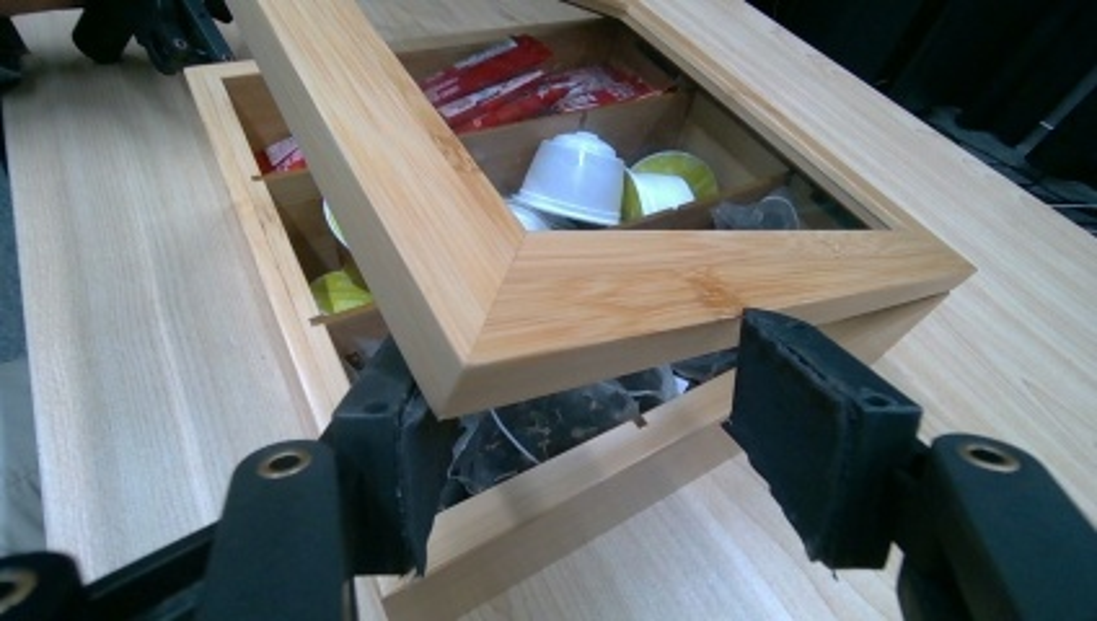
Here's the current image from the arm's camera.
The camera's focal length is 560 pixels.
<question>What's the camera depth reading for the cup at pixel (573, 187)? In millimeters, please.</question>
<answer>233 mm</answer>
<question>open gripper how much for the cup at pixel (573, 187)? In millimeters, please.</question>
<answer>40 mm</answer>
